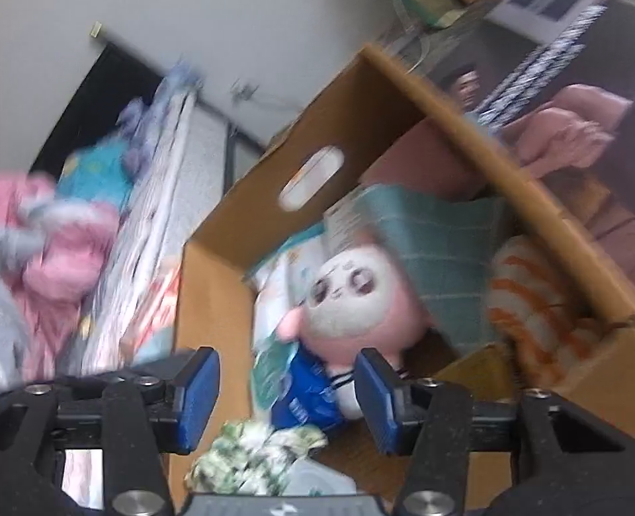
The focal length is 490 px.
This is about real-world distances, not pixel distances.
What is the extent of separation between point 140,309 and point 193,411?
26.67 inches

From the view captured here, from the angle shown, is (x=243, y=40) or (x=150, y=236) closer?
(x=150, y=236)

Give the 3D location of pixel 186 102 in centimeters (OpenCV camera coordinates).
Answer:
(-50.5, -60.5, 180.3)

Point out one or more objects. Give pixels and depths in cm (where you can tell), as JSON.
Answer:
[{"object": "bed", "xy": [151, 198], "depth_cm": 126.0}, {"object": "teal cloth", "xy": [436, 244], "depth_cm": 31.2}, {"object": "doll", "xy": [360, 297], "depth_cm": 32.6}, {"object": "green patterned cloth", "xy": [257, 452]}, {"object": "orange striped cloth", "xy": [535, 303], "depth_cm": 22.8}]

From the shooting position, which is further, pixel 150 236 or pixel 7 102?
pixel 7 102

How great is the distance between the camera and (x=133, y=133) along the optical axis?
1.774 metres

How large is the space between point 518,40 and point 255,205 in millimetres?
387

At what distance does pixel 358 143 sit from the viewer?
0.489 m

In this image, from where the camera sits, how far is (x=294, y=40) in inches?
75.18

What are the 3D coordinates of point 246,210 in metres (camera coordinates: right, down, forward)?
(-0.076, -0.051, 0.521)

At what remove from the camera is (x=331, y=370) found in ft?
1.153

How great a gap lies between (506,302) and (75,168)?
1719 mm

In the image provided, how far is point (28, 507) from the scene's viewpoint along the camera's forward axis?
0.162 ft

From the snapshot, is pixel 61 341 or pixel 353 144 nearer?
pixel 353 144

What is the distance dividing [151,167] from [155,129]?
0.746ft

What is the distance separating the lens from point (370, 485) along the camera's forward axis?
308mm

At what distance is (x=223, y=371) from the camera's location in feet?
1.371

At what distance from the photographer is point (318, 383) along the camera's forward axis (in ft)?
1.138
